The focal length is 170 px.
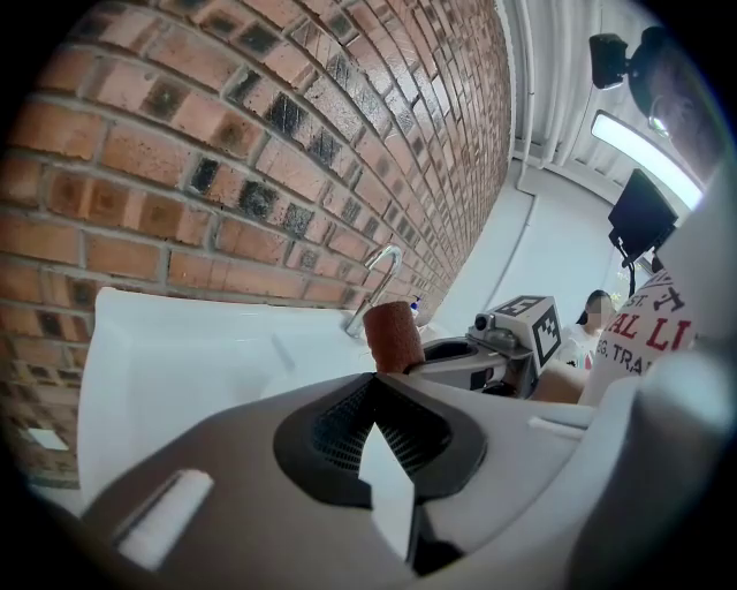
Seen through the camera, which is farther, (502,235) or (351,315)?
(502,235)

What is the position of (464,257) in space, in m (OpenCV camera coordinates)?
(0.849, -0.317, 1.420)

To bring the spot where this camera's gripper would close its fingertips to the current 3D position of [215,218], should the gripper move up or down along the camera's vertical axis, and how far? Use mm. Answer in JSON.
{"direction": "up", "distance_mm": 152}

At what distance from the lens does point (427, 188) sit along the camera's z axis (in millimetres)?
479

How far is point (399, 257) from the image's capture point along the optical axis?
397mm

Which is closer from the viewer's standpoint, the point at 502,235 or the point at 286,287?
the point at 286,287

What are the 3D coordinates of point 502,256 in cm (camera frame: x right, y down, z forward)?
(127.0, -35.0, 140.3)

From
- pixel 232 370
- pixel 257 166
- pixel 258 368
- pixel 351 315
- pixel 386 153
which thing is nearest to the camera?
pixel 257 166

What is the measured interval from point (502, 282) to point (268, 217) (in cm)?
182.9

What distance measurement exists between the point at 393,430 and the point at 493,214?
1.997 metres

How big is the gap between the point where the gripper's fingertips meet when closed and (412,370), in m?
0.058

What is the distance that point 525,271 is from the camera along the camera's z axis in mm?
1319

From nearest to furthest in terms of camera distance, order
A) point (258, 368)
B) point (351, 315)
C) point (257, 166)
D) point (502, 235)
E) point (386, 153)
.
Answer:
point (257, 166)
point (258, 368)
point (386, 153)
point (351, 315)
point (502, 235)

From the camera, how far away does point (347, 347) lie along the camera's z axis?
0.425 metres

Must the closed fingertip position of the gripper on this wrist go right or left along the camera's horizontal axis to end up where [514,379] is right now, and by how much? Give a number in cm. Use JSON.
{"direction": "right", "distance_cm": 14.3}

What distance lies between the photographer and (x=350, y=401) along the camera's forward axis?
0.261ft

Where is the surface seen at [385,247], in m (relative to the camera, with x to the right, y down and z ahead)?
(0.031, -0.091, 0.335)

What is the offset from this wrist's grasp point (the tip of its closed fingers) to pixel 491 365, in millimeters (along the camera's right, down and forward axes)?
(109, 17, 30)

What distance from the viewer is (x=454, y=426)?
0.169 feet

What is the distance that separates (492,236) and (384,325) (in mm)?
1821

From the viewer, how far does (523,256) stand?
132.4cm

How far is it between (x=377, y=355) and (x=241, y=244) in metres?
0.243

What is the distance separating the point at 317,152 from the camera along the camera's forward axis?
220mm

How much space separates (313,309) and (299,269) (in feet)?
0.392

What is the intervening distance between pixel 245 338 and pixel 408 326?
260 mm

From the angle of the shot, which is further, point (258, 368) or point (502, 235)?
point (502, 235)

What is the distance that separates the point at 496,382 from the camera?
15.0 centimetres
